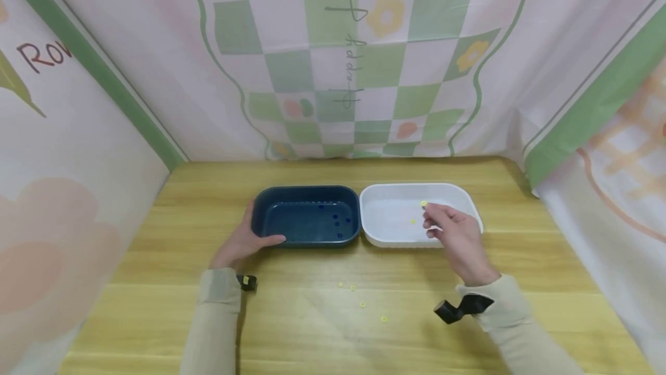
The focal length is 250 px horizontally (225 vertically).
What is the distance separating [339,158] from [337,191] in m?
0.17

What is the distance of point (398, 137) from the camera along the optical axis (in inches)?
24.35

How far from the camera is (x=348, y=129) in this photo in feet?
1.97

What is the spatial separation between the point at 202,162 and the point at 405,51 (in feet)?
2.14

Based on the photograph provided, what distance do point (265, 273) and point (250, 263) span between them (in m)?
0.05

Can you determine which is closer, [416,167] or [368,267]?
[368,267]

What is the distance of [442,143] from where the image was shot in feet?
2.10

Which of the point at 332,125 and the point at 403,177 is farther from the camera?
the point at 403,177

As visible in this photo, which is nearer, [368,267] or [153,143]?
[368,267]

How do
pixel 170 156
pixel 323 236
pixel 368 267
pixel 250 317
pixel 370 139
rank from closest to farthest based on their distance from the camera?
1. pixel 250 317
2. pixel 368 267
3. pixel 323 236
4. pixel 370 139
5. pixel 170 156

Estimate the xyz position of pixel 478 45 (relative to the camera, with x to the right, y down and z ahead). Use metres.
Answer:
(0.276, -0.277, 0.436)

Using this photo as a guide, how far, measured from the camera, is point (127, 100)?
59.8 cm

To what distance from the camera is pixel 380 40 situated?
419 mm

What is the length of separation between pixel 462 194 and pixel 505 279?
261 mm

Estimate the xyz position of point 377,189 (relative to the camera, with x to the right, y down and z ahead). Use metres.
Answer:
(0.133, 0.004, 0.583)

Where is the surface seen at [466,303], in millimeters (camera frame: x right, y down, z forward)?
(206, 182, 350)

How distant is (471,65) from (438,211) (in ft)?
1.05

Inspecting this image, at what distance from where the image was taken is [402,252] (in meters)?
0.56

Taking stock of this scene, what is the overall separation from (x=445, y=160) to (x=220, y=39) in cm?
64.6

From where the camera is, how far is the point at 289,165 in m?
0.76

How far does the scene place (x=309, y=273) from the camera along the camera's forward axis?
533 millimetres

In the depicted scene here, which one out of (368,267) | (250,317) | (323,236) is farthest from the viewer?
(323,236)

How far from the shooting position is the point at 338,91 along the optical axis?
0.51m
